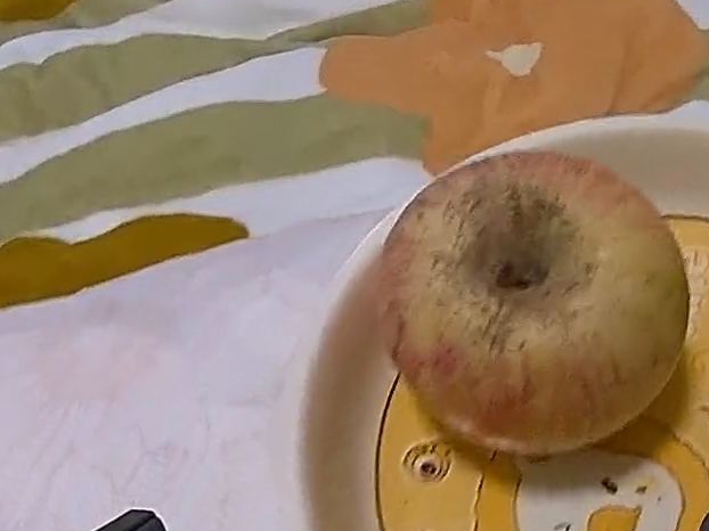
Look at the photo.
1. What's the minimum gripper opening that fits around the apple at column 536, row 301 (centimetres)? Digits only.
6.9
2. Which of the apple at column 536, row 301 or the striped floral quilt at column 243, row 14 is the shorter distance from the camera?
apple
3. Tell me: the cream plate at column 334, row 447 or the pale pink cloth at column 15, row 401, which is nearer the camera?
cream plate
4. What's the straight distance from the apple at column 536, row 301 over to the striped floral quilt at column 243, row 14 (centimetres)? Digits only.
57.1
